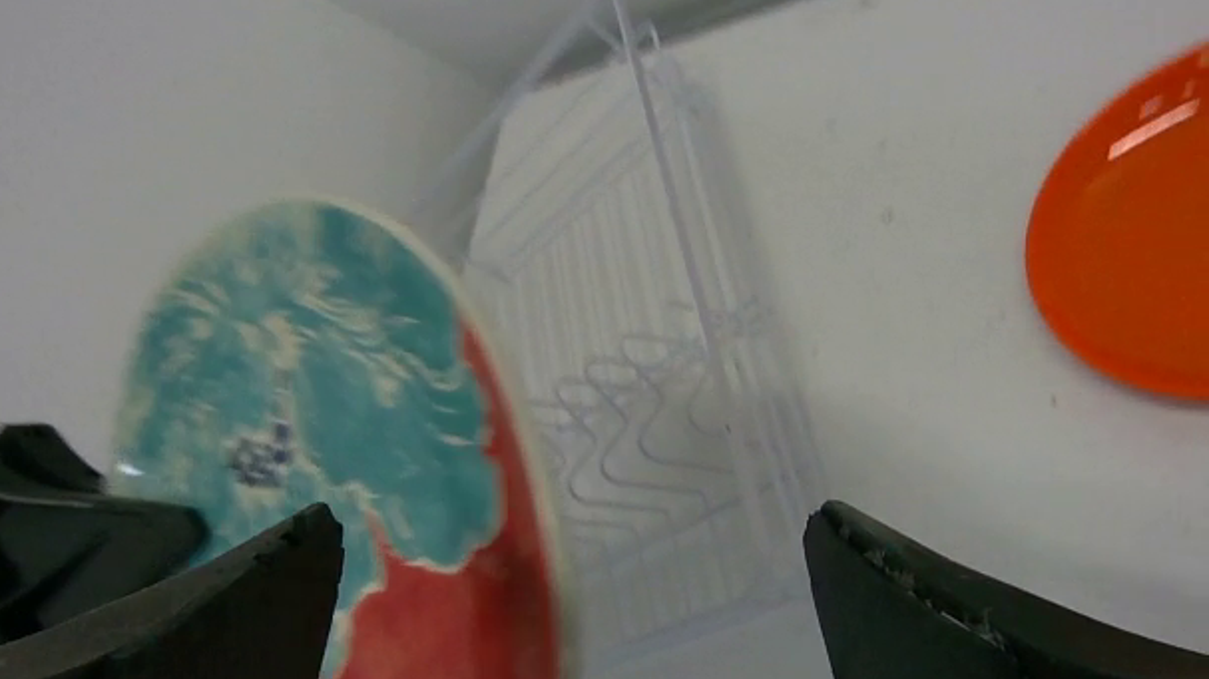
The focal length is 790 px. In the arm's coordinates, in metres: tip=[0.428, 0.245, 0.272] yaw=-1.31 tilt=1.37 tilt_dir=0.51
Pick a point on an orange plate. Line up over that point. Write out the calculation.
Orange plate: at (1118, 231)
Where the gripper would land: (570, 520)
Offset right in the picture ≈ 0.052 m
Offset up in the picture ≈ 0.158 m
Picture right, in the arm's axes = (cos(yaw), sin(yaw)) = (cos(-1.31), sin(-1.31)) = (0.258, -0.966)
Picture up, in the arm's axes = (-sin(yaw), cos(yaw)) = (0.966, 0.258)
Move = offset right · picture right + offset up · picture up = 0.052 · (0.258, -0.966) + 0.158 · (0.966, 0.258) = (0.166, -0.009) m
Target = tip + move = (0.428, 0.245) + (0.166, -0.009) = (0.594, 0.236) m
Distance to move = √(0.166² + (-0.009)²) = 0.166 m
Lined up before moving (within 0.02 m)? 0.166 ≥ 0.02, so no
